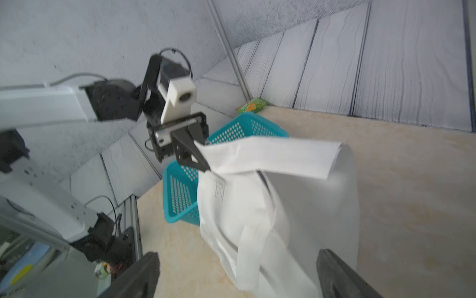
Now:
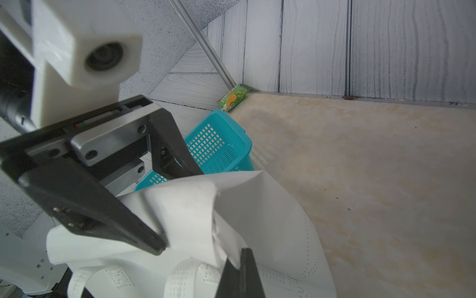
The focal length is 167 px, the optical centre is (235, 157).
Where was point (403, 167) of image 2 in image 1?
[393, 160]
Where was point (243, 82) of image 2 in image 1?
[261, 96]
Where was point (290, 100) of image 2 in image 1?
[304, 114]
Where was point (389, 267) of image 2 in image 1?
[385, 217]
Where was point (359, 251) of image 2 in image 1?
[364, 210]
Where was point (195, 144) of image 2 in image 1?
[223, 137]
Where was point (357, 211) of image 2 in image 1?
[362, 186]
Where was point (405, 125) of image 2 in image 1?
[393, 135]
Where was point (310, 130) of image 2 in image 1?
[323, 135]
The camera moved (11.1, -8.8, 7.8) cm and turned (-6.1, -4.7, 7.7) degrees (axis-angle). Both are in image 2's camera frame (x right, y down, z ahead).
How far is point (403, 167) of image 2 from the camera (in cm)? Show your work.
In image 1: (393, 160)
Lens distortion: small
Corrected for the turn = (393, 160) rotated by (6.1, 4.7, -7.7) degrees = (421, 117)
Disparity in y = 117 − 167 = -50 px
Pixels from centre = 117 − 157 = -40 px
Depth = (focal length × move down − pixels from centre × move ahead) / disparity = (167 × (-8.8) − (-40) × 7.8) / (-50) = (-1469.6 − (-312)) / (-50) = -1157.6 / (-50) = 23.2 cm
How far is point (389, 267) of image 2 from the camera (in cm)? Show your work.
In image 1: (385, 217)
Lens distortion: small, but non-square pixels can throw off triangulation
Depth ≈ 19.1 cm
